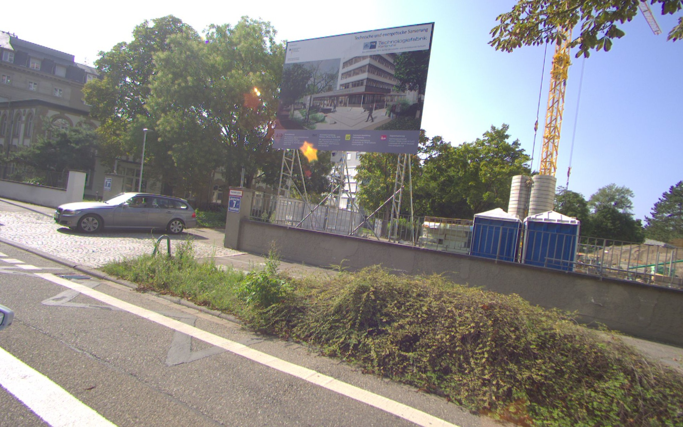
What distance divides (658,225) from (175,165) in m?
87.7

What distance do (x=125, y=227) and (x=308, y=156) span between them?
14.0m

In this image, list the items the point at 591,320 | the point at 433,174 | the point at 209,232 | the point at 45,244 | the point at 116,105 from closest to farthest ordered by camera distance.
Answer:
the point at 591,320, the point at 45,244, the point at 209,232, the point at 116,105, the point at 433,174

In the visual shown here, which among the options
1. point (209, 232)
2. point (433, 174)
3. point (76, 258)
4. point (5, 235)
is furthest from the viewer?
point (433, 174)

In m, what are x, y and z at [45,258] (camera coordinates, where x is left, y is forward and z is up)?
(6.32, 7.46, -0.73)

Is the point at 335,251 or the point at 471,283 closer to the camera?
the point at 471,283

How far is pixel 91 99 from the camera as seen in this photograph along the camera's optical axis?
2900 cm

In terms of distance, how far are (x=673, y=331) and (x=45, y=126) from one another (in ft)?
140

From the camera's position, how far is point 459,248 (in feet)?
31.5

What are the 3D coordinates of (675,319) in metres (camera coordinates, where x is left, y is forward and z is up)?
(-6.14, 6.49, -1.71)

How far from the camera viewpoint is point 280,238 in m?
10.8

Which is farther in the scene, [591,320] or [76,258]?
[76,258]

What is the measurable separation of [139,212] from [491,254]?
38.1 feet

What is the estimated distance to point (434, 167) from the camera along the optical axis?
44528 millimetres

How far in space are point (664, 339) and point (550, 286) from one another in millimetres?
1994

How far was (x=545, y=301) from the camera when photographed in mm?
7452

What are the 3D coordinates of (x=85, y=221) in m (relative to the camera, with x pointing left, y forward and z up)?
(8.38, 11.42, 0.04)

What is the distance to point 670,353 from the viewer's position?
19.2ft

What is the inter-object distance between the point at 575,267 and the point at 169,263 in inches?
337

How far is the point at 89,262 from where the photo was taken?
751 centimetres

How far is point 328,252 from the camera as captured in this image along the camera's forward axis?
9.99 m

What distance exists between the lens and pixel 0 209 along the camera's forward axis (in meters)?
14.1

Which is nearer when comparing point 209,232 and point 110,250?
point 110,250
